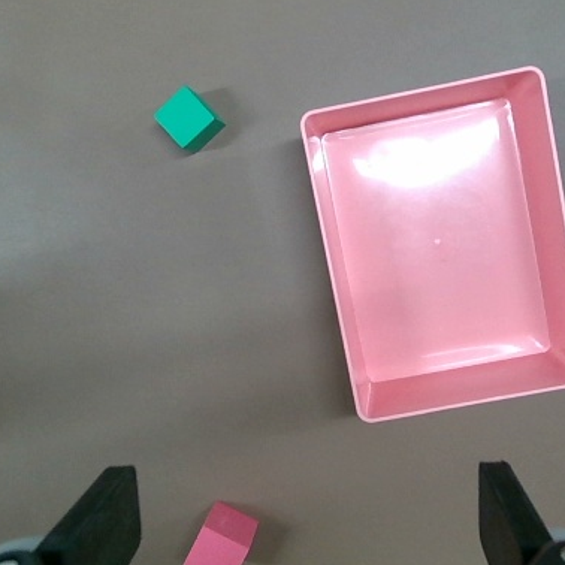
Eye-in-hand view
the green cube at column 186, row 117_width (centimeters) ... 5.9
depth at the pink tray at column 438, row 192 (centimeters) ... 66.3
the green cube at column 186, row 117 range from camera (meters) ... 0.619
